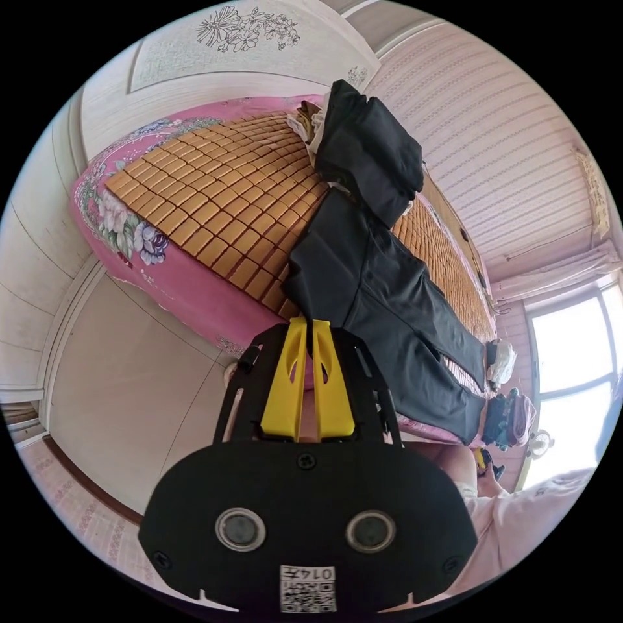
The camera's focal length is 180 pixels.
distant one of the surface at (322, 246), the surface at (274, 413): surface at (322, 246)
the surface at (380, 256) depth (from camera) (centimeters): 36.4
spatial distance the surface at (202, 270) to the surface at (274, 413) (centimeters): 21.3
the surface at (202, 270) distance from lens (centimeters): 20.4
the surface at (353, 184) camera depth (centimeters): 28.1
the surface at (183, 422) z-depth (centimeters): 53.7
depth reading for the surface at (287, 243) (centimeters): 27.2
